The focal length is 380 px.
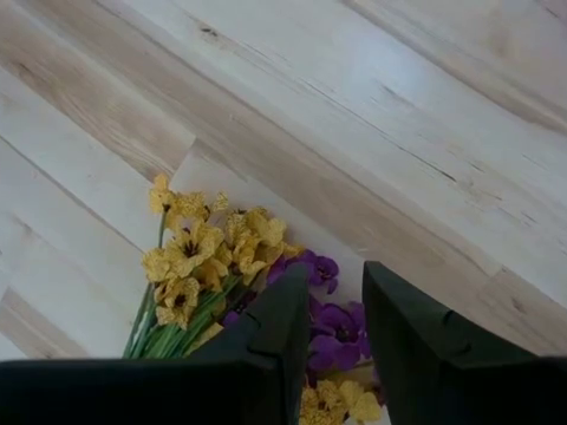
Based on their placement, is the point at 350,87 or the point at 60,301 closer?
the point at 350,87

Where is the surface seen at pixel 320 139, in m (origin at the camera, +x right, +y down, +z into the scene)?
(0.022, -0.043, 0.227)

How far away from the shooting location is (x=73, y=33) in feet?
0.879

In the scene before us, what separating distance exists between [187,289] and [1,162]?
0.199m

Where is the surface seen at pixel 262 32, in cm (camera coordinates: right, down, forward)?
(-1.2, -10.8, 23.1)

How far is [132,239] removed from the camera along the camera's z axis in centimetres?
26.9

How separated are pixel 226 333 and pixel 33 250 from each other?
0.950 ft

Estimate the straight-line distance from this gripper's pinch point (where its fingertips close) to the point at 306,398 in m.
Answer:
0.128

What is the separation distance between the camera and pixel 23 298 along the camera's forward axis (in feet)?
0.990

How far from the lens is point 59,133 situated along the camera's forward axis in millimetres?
279

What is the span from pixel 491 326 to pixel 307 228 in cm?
11.8

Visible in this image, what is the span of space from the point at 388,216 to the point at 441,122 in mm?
60

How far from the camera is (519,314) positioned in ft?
0.673

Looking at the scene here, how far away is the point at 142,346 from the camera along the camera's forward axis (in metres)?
0.238

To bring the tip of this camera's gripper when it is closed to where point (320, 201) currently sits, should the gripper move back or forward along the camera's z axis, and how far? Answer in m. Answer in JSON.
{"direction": "forward", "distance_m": 0.122}

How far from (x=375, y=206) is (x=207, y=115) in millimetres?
119

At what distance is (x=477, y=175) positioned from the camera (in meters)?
0.205

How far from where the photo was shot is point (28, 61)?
28.0cm

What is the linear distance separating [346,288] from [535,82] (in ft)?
0.498

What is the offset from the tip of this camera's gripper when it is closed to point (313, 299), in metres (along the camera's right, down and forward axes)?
(0.002, 0.030, 0.110)

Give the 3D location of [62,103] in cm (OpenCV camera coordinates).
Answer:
(-15.6, -7.7, 27.6)

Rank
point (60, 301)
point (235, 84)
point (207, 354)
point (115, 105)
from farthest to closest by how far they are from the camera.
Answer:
point (60, 301)
point (115, 105)
point (235, 84)
point (207, 354)

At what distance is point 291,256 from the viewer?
218 millimetres

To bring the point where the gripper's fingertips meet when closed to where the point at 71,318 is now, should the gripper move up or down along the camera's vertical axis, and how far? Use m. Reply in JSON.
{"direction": "down", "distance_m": 0.060}

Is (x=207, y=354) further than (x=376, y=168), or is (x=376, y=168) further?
(x=376, y=168)

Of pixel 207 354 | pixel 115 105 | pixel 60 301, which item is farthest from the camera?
pixel 60 301
